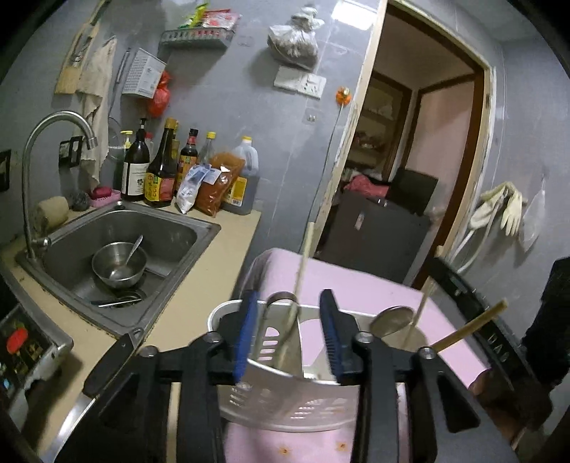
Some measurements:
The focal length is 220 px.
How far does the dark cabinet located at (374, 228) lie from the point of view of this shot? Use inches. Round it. 49 inches.
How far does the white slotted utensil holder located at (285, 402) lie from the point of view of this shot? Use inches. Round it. 5 inches.
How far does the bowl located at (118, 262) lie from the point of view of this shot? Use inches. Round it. 19 inches.
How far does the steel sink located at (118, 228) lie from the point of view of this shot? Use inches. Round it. 20 inches.
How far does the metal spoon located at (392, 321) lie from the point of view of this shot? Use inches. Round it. 6 inches.
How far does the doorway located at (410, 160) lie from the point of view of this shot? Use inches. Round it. 65 inches.
